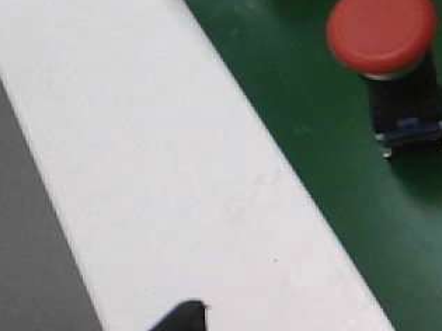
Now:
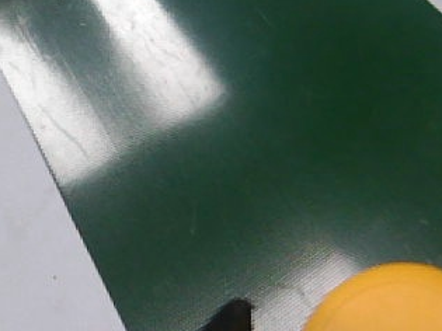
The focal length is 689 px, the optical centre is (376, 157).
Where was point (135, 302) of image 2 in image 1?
[403, 314]
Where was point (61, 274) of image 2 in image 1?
[280, 257]
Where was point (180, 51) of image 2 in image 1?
hidden
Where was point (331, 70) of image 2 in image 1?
out of view
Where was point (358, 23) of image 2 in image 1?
out of view
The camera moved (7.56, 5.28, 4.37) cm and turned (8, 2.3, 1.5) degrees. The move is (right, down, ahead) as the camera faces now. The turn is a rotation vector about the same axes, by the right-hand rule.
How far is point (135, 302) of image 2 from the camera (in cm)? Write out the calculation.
Same point in image 1: (403, 314)
Lens distortion: small
Without the rotation = (403, 314) rotated by (-8, -2.3, -1.5) degrees = (381, 419)
Shift in x = 381 − 135 = 246 px
Pixels from centre = 381 − 376 = 5 px
Depth = (focal length × move right − pixels from centre × move ahead) ÷ shift = (689 × 7.56 − 5 × 4.37) ÷ 246 = (5208.84 − 21.85) ÷ 246 = 5186.99 ÷ 246 = 21.1 cm
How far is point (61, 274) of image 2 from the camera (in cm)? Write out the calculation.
Same point in image 1: (280, 257)
Lens distortion: small
Without the rotation = (280, 257) rotated by (-8, -2.3, -1.5) degrees = (252, 362)
Shift in x = 252 − 61 = 191 px
Pixels from centre = 252 − 376 = -124 px
Depth = (focal length × move right − pixels from centre × move ahead) ÷ shift = (689 × 7.56 − (-124) × 4.37) ÷ 191 = (5208.84 − (-541.88)) ÷ 191 = 5750.72 ÷ 191 = 30.1 cm
